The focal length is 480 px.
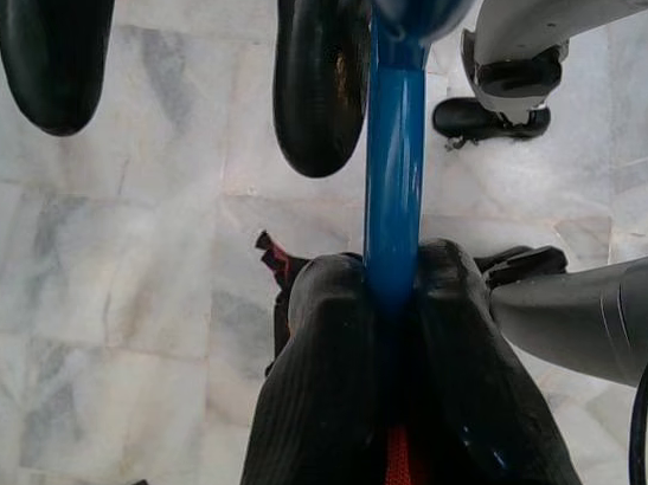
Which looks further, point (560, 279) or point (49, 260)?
point (49, 260)

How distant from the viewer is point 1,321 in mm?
940

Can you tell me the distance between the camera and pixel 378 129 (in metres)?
0.07

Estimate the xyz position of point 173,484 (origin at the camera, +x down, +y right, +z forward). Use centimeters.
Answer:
(46.1, -28.5, 91.7)

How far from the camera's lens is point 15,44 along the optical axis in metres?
0.11

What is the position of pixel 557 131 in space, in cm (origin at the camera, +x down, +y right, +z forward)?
(-19.2, 40.5, 81.6)

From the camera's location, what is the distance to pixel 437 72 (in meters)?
0.81

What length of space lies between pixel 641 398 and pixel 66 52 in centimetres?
30.6

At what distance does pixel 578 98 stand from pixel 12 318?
3.639ft

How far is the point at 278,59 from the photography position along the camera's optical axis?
0.10 metres

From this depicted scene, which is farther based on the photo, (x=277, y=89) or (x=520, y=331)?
(x=520, y=331)

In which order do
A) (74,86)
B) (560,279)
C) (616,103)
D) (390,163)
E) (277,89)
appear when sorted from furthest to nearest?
1. (616,103)
2. (560,279)
3. (74,86)
4. (277,89)
5. (390,163)

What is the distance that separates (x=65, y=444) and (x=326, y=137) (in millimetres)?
1062

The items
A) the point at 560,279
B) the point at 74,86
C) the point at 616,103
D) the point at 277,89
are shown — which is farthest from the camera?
the point at 616,103

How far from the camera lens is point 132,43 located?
0.87 metres

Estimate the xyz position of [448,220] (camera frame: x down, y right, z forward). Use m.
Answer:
(-0.039, 0.222, 0.850)

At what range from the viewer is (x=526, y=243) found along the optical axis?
2.737ft

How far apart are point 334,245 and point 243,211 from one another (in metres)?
0.17

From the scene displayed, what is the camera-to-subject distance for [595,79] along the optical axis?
804mm

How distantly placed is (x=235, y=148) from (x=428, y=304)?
32.41 inches

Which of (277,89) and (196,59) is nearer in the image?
(277,89)

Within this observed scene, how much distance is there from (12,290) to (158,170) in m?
0.37

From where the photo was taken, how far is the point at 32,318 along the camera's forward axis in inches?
36.68
